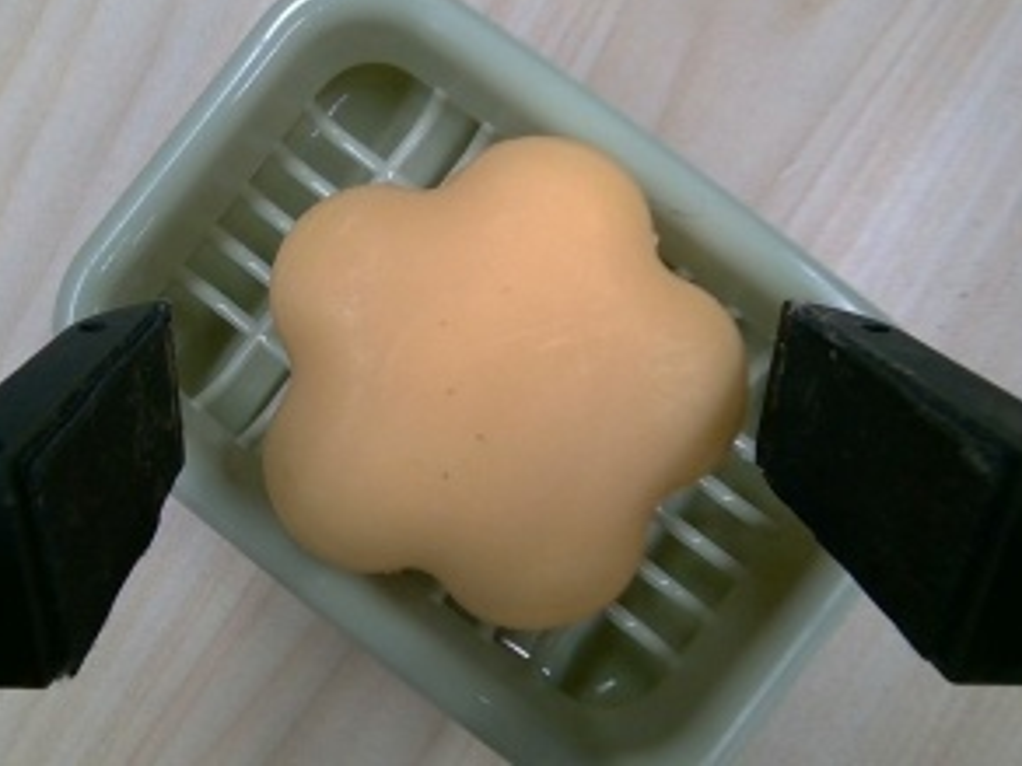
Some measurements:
To grasp the orange flower-shaped soap, the gripper must open about 6 centimetres.
